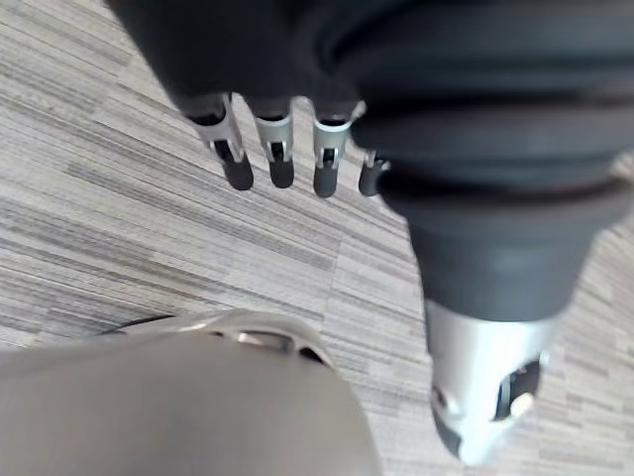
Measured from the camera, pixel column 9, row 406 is 6.3 inches away.
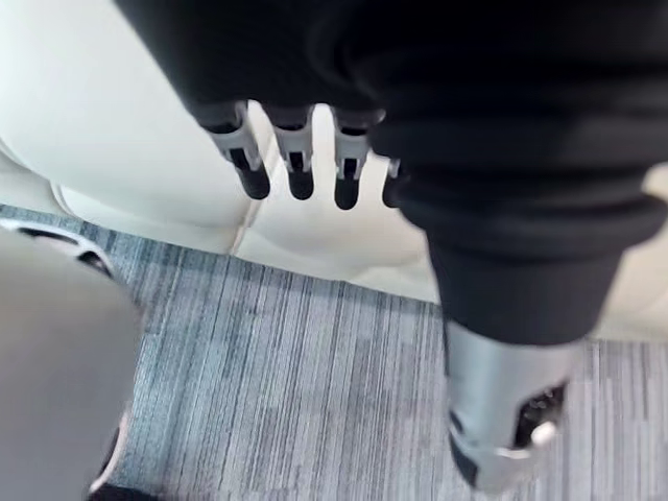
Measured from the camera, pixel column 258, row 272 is 24.2 inches away.
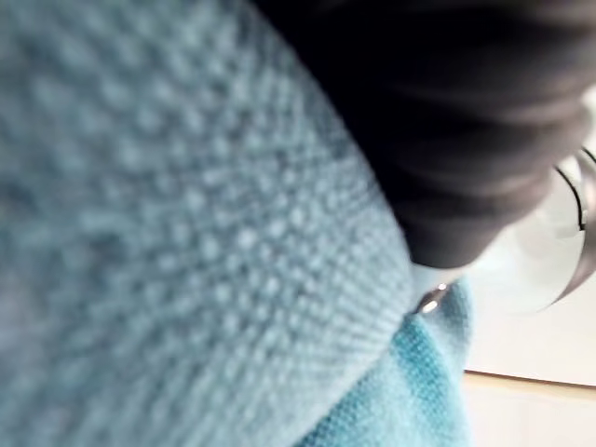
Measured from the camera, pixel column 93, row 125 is 1.6 inches away.
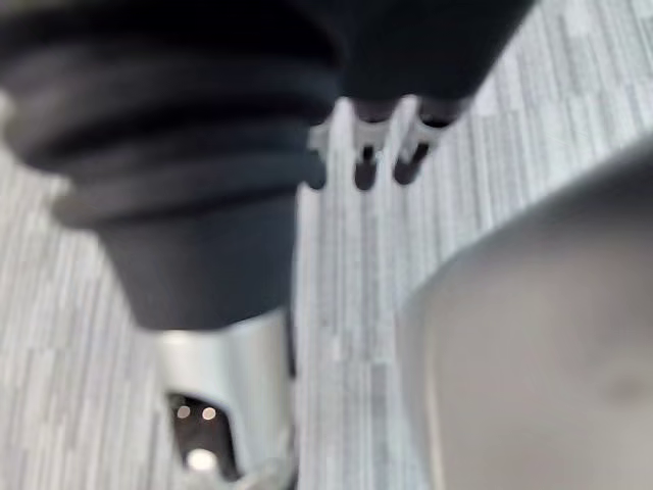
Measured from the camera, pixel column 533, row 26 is 23.2 inches away.
